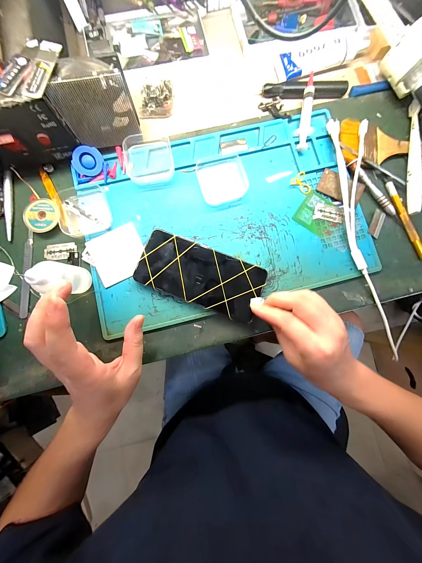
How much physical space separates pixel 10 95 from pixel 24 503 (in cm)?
43.9

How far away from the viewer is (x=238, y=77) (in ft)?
1.002

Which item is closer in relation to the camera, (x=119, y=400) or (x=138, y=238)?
(x=119, y=400)

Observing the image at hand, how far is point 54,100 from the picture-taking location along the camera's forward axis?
0.680 feet

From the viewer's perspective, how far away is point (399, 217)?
11.00 inches

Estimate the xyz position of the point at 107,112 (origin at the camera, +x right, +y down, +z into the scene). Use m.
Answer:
(-0.125, -0.204, 0.240)

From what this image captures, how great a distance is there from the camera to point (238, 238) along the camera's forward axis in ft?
0.894

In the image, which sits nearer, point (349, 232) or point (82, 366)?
point (82, 366)

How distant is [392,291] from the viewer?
266 millimetres

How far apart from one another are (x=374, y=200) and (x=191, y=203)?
25.8 cm

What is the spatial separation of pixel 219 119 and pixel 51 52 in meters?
0.199

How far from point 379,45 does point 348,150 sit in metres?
0.182

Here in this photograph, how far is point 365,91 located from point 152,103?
317mm

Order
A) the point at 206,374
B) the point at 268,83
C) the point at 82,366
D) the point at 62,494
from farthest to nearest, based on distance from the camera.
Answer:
the point at 206,374
the point at 268,83
the point at 62,494
the point at 82,366

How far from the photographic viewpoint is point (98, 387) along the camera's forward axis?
0.182 meters

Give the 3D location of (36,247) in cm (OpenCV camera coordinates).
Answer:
(-23.2, -4.6, 26.5)

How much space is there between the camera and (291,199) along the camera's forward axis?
0.281m

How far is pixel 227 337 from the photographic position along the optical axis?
0.258 m

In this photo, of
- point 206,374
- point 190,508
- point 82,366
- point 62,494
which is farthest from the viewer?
point 206,374

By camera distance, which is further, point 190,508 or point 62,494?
point 62,494

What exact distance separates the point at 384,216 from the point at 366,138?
11.7cm

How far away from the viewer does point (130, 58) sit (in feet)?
0.985

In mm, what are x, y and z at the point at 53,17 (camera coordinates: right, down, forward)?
(-208, -347, 262)
